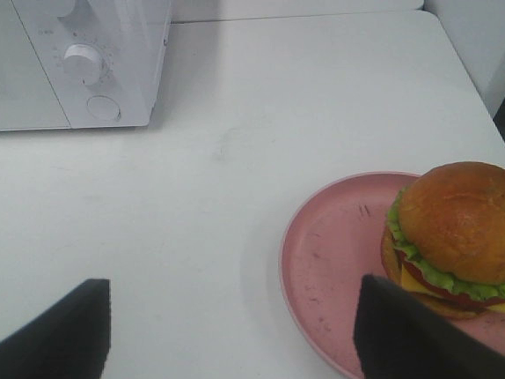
To center the gripper on the pink plate at (331,256), go left or right?
right
what sideways move puts the gripper in line with the burger at (457,229)?
right 0.15 m
How far must I push the gripper forward so the fingertips line up with the burger at (457,229)?
~0.16 m
